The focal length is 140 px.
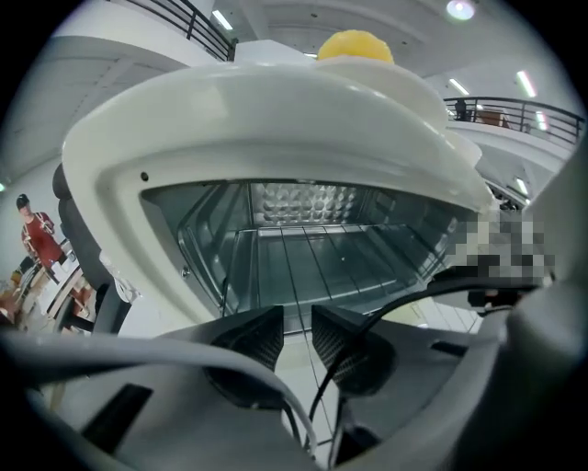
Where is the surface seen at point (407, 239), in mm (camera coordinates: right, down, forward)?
(228, 5, 237)

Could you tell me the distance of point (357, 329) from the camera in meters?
0.06

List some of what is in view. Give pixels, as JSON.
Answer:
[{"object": "toaster oven", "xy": [276, 120]}, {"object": "wire rack", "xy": [313, 263]}]

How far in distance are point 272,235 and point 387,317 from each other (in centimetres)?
28.1

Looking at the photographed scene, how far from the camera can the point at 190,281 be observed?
66 mm

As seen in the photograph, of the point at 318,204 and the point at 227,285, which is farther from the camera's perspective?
the point at 318,204

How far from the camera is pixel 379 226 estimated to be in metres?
0.31

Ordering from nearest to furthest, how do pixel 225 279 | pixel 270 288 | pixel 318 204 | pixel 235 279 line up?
pixel 225 279 → pixel 235 279 → pixel 270 288 → pixel 318 204

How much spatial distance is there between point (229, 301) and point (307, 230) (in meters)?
0.23

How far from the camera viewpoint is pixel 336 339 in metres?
0.07

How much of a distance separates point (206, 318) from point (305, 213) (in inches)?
11.51

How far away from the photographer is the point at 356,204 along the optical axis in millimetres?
348

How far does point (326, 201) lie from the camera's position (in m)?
0.33

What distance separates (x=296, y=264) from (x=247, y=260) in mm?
83

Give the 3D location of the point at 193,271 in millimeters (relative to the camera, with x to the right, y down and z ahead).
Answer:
(-59, 20, 69)

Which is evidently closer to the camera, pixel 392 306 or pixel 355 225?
pixel 392 306

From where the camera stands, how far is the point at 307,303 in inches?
7.19

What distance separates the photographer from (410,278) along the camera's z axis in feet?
0.71
